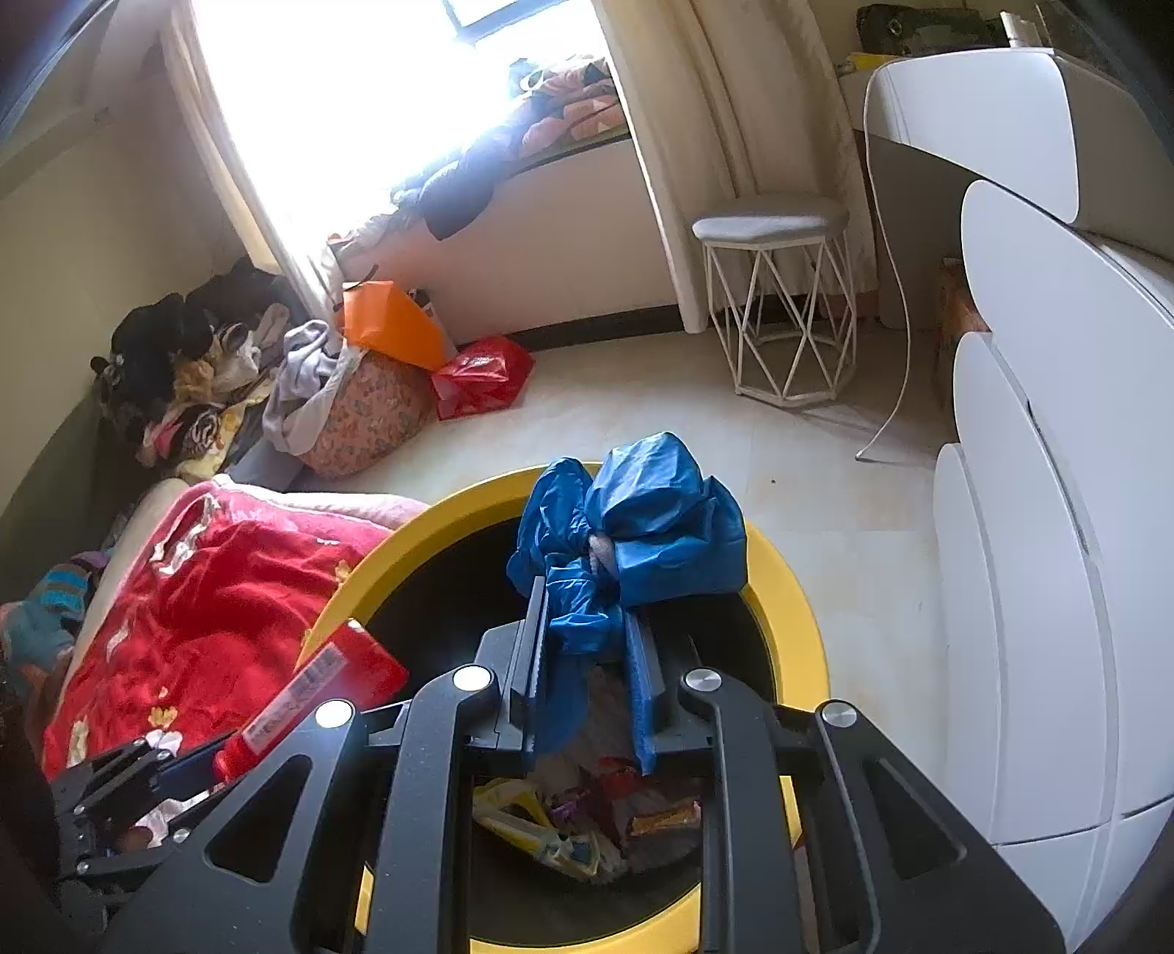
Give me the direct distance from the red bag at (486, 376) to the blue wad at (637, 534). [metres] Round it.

That's roughly 1.42 m.

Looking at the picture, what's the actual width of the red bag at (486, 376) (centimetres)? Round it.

About 36 cm, judging by the image.

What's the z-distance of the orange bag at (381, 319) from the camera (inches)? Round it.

About 53 in.

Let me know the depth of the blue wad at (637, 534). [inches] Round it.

4 in or so.

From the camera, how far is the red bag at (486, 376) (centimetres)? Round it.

144 cm, roughly.

